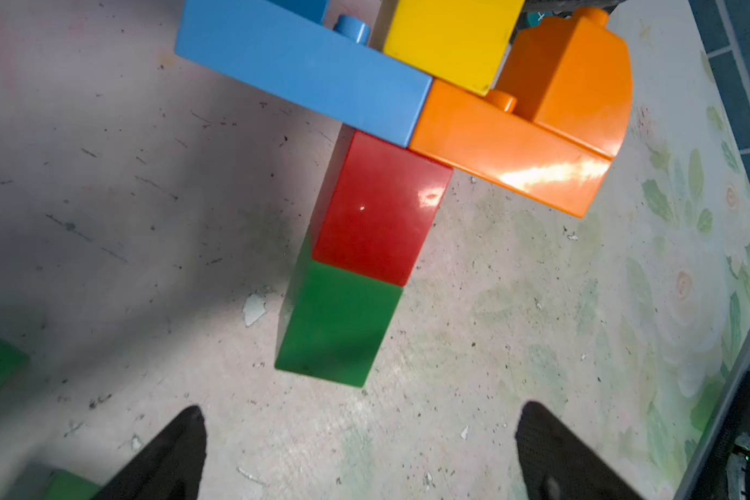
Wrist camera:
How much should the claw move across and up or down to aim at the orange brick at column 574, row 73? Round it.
2 inches right, 3 inches up
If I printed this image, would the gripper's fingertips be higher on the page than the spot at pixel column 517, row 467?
yes
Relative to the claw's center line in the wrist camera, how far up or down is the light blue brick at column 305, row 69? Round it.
3 inches up
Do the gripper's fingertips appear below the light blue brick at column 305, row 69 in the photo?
yes
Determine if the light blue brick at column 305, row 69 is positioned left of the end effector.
yes
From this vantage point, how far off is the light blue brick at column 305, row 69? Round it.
approximately 3 inches
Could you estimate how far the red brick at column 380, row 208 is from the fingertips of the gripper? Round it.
approximately 2 inches
